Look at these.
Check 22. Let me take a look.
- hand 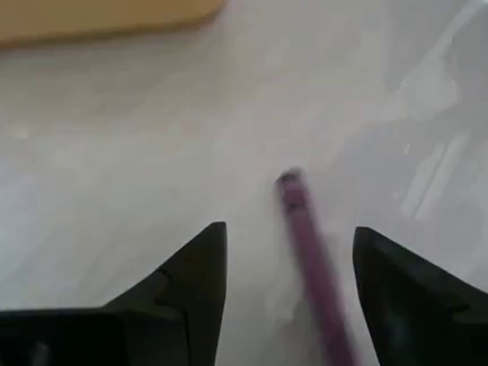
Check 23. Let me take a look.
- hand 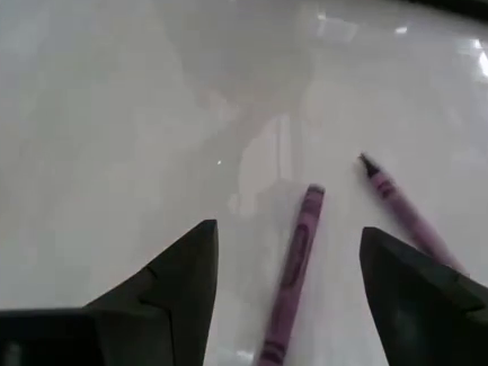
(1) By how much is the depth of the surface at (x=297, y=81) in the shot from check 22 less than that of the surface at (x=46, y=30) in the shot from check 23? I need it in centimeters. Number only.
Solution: 3.6
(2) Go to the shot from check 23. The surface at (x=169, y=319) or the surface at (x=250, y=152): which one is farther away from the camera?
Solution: surface at (x=250, y=152)
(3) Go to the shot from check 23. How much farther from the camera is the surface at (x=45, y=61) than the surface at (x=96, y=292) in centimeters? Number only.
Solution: 4.7
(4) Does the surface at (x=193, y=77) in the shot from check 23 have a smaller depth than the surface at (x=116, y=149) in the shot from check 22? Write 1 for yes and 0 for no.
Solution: 0
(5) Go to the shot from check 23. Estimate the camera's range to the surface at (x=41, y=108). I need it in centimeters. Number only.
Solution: 16.6
